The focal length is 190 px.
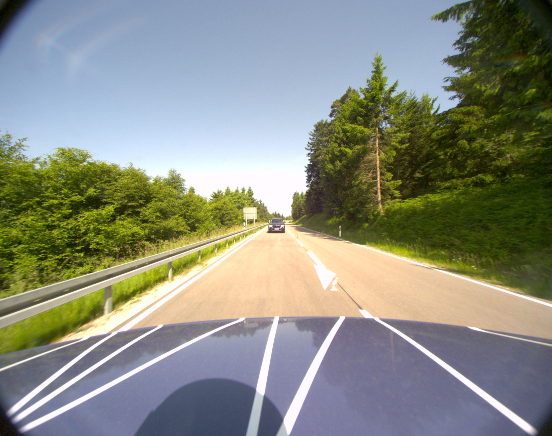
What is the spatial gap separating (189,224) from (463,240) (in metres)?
21.8

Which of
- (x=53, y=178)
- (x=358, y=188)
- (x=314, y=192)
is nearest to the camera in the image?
(x=53, y=178)

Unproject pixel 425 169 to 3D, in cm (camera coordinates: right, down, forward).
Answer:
(1743, -595, 2282)

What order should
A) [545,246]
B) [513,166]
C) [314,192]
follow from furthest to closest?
[314,192] > [513,166] > [545,246]

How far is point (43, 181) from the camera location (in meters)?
9.78

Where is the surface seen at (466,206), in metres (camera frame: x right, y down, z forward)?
(10.01, -0.73, 10.26)

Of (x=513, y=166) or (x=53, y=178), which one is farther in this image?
(x=513, y=166)

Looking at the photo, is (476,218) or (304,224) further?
(304,224)

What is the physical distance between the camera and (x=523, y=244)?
6833mm

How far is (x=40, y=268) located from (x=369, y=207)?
21112 millimetres

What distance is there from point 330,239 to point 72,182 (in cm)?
1773

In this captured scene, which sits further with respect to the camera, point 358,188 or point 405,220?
point 358,188

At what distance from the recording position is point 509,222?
296 inches

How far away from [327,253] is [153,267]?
7539mm

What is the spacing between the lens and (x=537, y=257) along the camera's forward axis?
618cm

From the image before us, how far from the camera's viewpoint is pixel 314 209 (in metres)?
53.7

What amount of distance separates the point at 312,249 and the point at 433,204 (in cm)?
1033

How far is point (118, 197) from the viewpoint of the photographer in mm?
11515

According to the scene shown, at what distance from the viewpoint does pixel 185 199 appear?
69.1 feet

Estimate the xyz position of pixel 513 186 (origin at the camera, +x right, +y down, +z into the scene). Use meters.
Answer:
(14.06, -2.00, 11.53)

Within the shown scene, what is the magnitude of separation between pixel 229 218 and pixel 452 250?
34889mm

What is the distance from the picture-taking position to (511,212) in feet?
27.7

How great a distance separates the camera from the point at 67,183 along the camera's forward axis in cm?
1012
